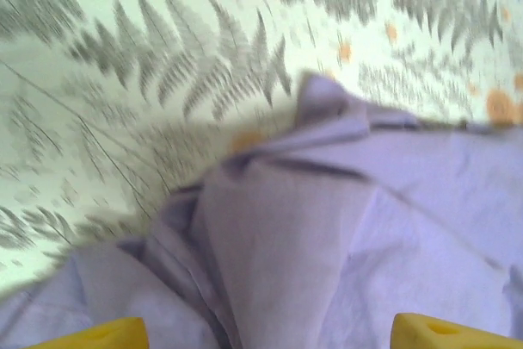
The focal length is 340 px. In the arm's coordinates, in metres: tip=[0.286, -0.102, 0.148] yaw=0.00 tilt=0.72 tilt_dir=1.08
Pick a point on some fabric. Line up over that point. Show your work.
Fabric: pixel (322, 269)
Where the gripper would land: (211, 303)
Gap right in the image ≈ 0.048 m
Gap up in the image ≈ 0.015 m
Image right, in the arm's axes = (cos(yaw), sin(yaw)) = (cos(0.00), sin(0.00)) = (1.000, 0.000)
Image up, in the arm's axes = (-sin(yaw), cos(yaw)) = (0.000, 1.000)
Move = gap right × image right + gap up × image up = 0.048 × (1.000, 0.000) + 0.015 × (0.000, 1.000) = (0.048, 0.015) m
New position = tip + move = (0.286, -0.102) + (0.048, 0.015) = (0.334, -0.087) m
Distance to move = √(0.048² + 0.015²) = 0.050 m
Already lined up (within 0.02 m)? 0.050 ≥ 0.02, so no
